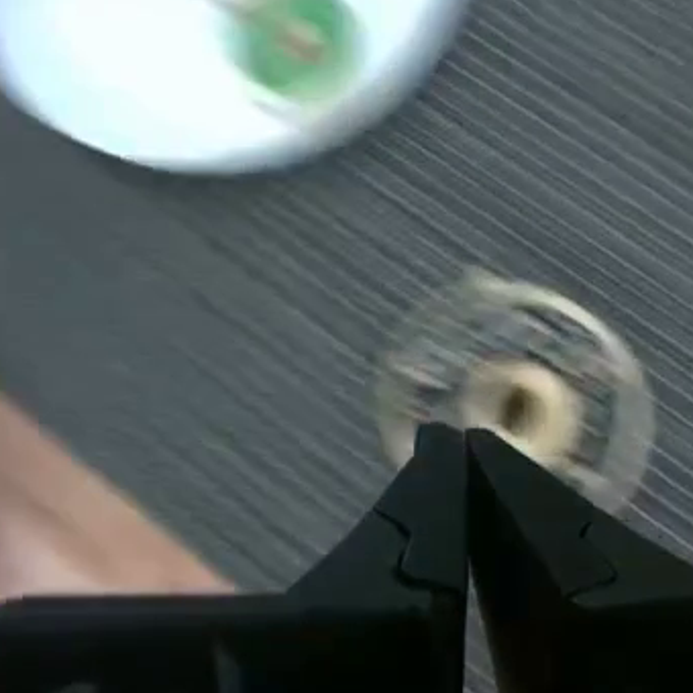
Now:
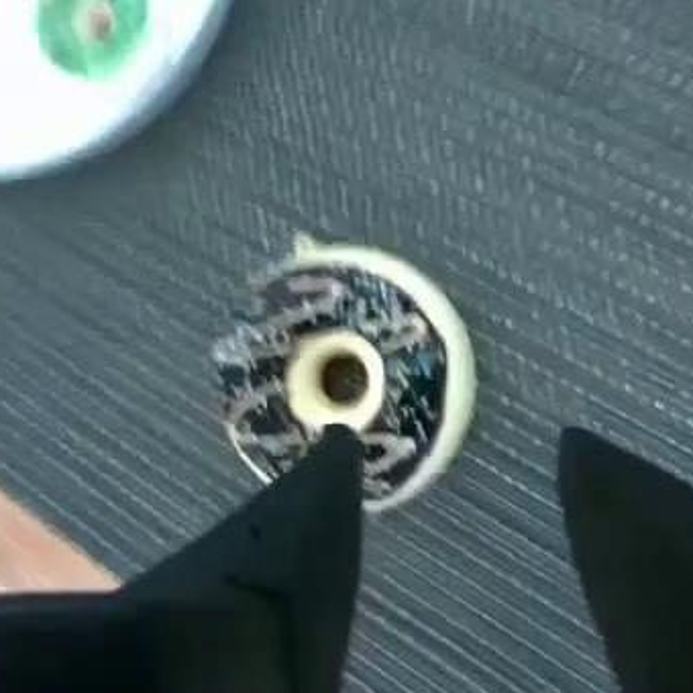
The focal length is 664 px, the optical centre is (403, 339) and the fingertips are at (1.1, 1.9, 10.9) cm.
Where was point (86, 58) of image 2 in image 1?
[287, 77]
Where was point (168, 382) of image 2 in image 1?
[319, 397]
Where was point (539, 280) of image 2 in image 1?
[686, 339]
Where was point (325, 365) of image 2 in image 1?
[511, 394]
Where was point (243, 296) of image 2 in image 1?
[414, 322]
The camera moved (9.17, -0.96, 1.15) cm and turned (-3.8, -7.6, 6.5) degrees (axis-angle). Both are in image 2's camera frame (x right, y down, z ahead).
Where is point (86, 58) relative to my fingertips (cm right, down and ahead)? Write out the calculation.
Match in image 1: (287, 77)
Lens distortion: small
Without the rotation = (287, 77) rotated by (3.8, 7.6, -6.5) degrees = (343, 40)
Shift in x = 343 - 86 = 257 px
Pixels from centre = 343 - 403 = -60 px
Depth = (focal length * move right - pixels from centre * move ahead) / shift = (664 * 9.17 - (-60) * 1.15) / 257 = (6088.88 - (-69)) / 257 = 6157.88 / 257 = 24.0 cm
Right of the camera: about -11.6 cm
Down from the camera: about -10.3 cm
From the fingertips = (right, down, depth) - fingertips = (-11.6, -10.3, 24.0) - (1.1, 1.9, 10.9) = (-12.7, -12.2, 13.1) cm
Is that point where the fingertips would close? no
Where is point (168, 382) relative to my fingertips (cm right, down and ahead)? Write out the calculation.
Match in image 1: (319, 397)
Lens distortion: small
Without the rotation = (319, 397) rotated by (3.8, 7.6, -6.5) degrees = (412, 357)
Shift in x = 412 - 168 = 244 px
Pixels from centre = 412 - 403 = 9 px
Depth = (focal length * move right - pixels from centre * move ahead) / shift = (664 * 9.17 - 9 * 1.15) / 244 = (6088.88 - 10.35) / 244 = 6078.53 / 244 = 24.9 cm
Right of the camera = (x - centre x) * depth / focal length = (168 - 403) * 24.9 / 664 = -8.8 cm
Down from the camera = (y - centre y) * depth / focal length = (382 - 339) * 24.9 / 664 = 1.6 cm
From the fingertips = (right, down, depth) - fingertips = (-8.8, 1.6, 24.9) - (1.1, 1.9, 10.9) = (-9.9, -0.3, 14.0) cm
Is that point where the fingertips would close? no
